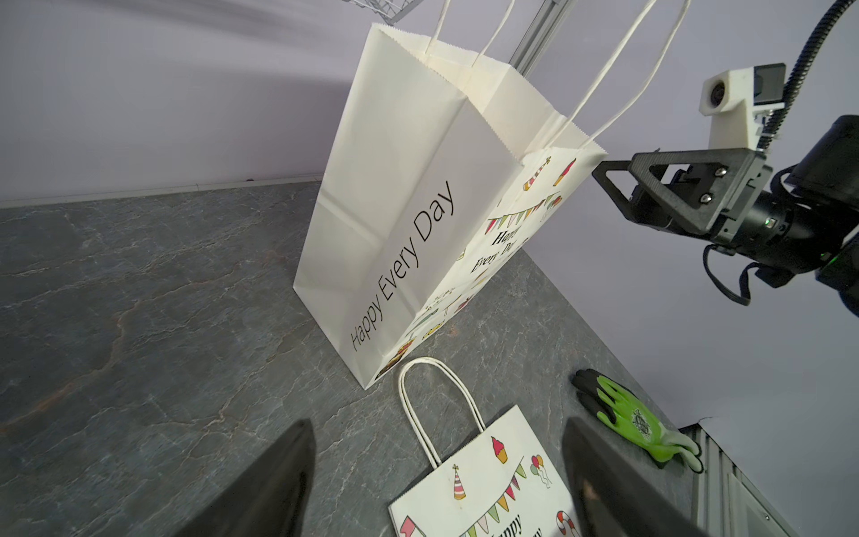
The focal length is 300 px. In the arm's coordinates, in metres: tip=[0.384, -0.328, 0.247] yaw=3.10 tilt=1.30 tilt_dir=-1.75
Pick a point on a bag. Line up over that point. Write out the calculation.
Bag: pixel (418, 210)
Going straight down, the gripper lands at: (304, 532)
Error right in the image ≈ 0.001 m
Error up in the image ≈ 0.147 m
Image right, in the arm's axes = (cos(yaw), sin(yaw)) = (cos(3.10), sin(3.10)) = (-0.999, 0.042)
Image up, in the arm's axes = (-sin(yaw), cos(yaw)) = (-0.042, -0.999)
Move = error right · image right + error up · image up = 0.001 · (-0.999, 0.042) + 0.147 · (-0.042, -0.999) = (-0.007, -0.147) m
Goal = tip + move = (0.384, -0.328) + (-0.007, -0.147) = (0.377, -0.475) m
Distance to move = √((-0.007)² + (-0.147)²) = 0.147 m
Lined up before moving (within 0.02 m)? 0.147 ≥ 0.02, so no
